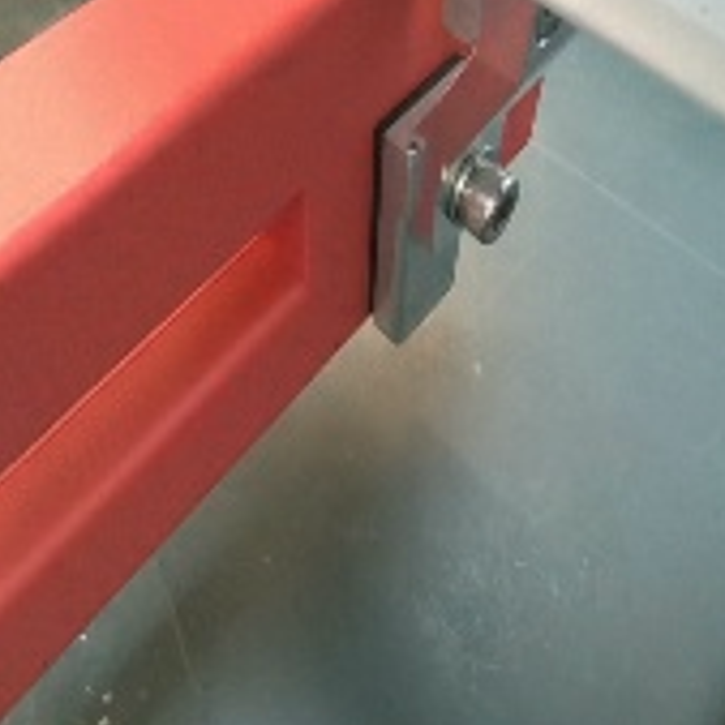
Looking at the surface at (160, 113) and the surface at (564, 323), the camera sits closer to the surface at (160, 113).
Looking at the surface at (701, 439) and the surface at (199, 675), the camera sits closer to the surface at (199, 675).
Looking at the surface at (143, 632) and the surface at (10, 362), the camera sits closer to the surface at (10, 362).
The 3D distance between the surface at (199, 675) and the surface at (10, 362) comes to 0.10 meters.
